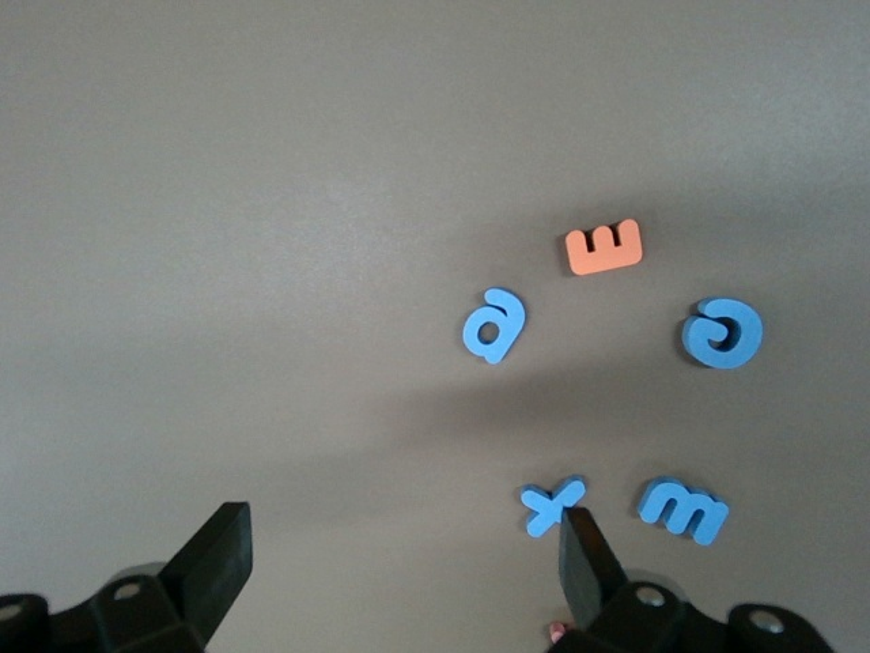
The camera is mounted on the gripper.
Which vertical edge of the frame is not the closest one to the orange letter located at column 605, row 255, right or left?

Left.

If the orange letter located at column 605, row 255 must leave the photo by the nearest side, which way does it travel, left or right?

Right.

